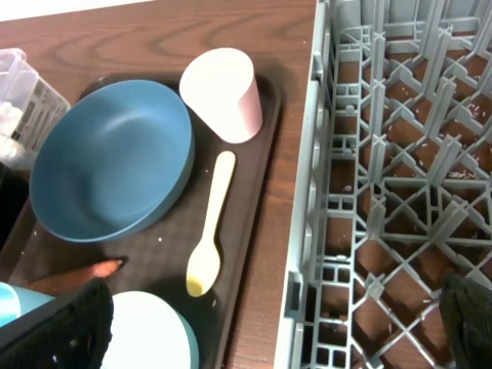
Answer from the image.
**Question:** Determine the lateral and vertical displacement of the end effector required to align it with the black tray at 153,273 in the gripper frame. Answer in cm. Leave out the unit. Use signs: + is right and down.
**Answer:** [-12.3, 16.0]

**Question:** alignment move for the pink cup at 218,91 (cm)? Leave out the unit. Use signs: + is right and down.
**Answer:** [-5.1, -1.7]

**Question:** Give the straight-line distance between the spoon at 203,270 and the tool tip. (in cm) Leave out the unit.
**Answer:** 25.0

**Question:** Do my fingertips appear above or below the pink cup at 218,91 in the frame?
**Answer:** below

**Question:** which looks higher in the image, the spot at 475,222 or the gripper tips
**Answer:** the spot at 475,222

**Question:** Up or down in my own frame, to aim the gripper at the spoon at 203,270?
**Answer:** down

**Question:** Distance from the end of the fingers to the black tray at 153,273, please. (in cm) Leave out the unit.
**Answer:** 28.7

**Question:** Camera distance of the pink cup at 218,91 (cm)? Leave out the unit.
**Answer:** 32.7

